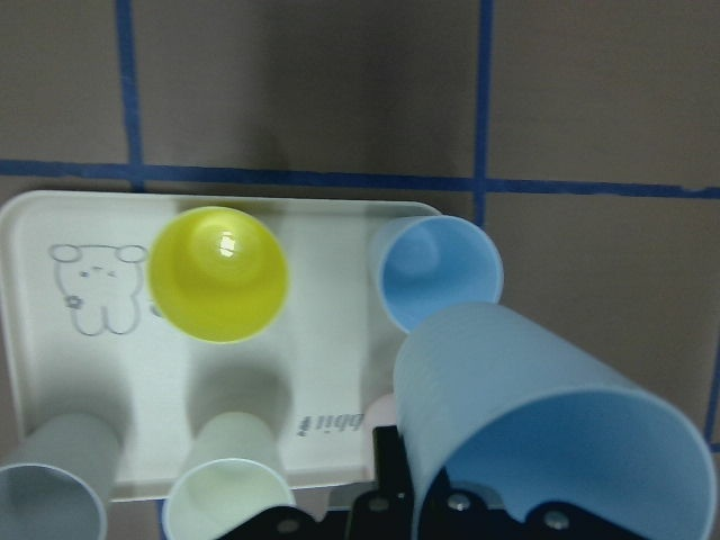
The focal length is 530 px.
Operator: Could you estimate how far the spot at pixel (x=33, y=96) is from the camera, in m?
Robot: 0.305 m
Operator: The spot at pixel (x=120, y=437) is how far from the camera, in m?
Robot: 0.362 m
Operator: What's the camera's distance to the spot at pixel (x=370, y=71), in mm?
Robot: 336 mm
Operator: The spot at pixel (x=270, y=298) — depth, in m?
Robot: 0.322 m
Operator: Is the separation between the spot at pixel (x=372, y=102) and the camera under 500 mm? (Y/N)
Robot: Y
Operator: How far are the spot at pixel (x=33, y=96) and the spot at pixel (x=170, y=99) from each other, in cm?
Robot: 7.7 cm
